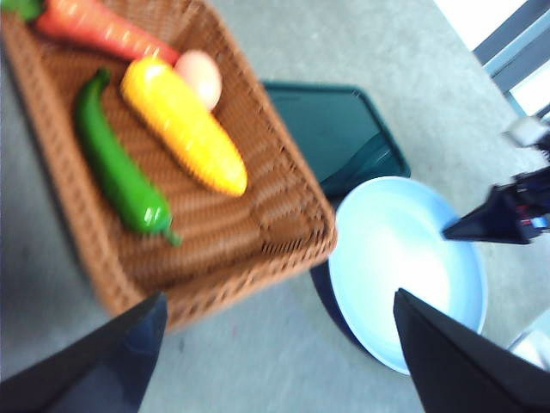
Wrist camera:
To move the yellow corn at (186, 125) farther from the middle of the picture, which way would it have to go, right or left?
left
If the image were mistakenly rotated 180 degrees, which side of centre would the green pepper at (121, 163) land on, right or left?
right
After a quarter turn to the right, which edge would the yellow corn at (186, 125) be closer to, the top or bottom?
top
